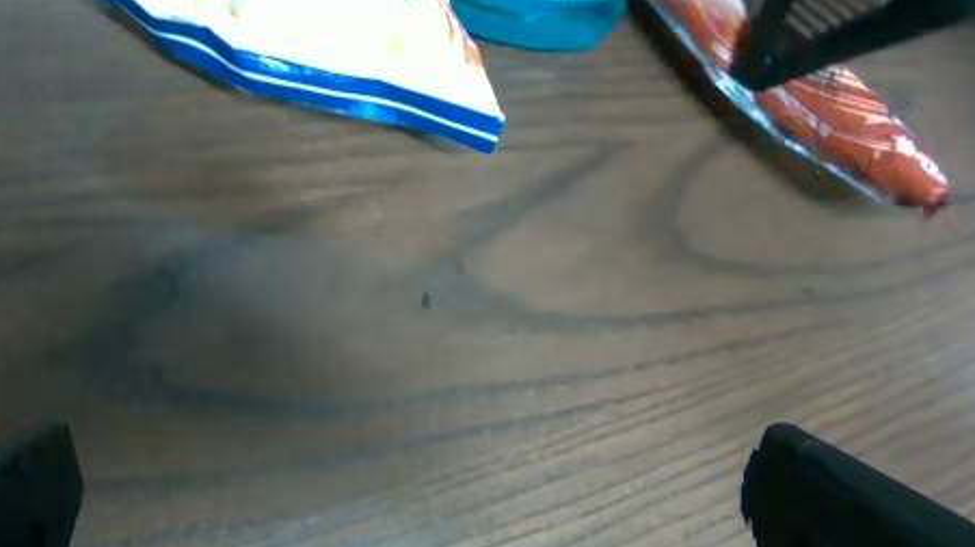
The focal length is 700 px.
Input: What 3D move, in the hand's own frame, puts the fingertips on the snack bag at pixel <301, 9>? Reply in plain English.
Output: My fingers reach the snack bag at pixel <301, 9> once I move 3.3 centimeters left, 3.4 centimeters up and 15.1 centimeters forward.
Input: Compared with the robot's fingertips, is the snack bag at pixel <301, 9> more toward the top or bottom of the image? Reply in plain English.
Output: The snack bag at pixel <301, 9> is nearer the top of the image than the robot's fingertips.
